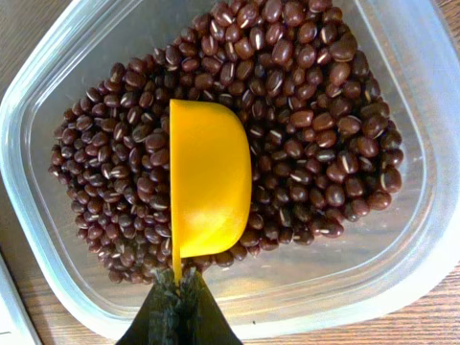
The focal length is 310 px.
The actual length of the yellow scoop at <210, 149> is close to 0.053 m.
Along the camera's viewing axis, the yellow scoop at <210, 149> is 0.102 m out.
